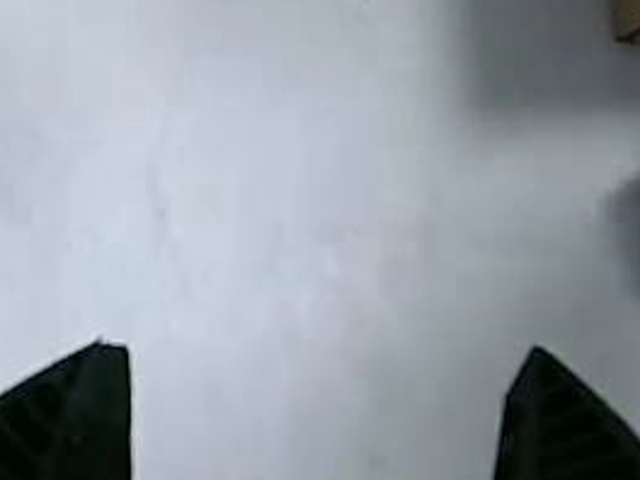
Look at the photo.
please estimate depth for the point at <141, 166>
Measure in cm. 22.3 cm
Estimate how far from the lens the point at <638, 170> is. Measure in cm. 23.7 cm
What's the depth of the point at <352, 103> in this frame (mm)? 228 mm
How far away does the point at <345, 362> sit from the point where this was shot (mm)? 230 mm
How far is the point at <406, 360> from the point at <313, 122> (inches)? 2.1 in
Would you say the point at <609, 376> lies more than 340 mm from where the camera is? nope
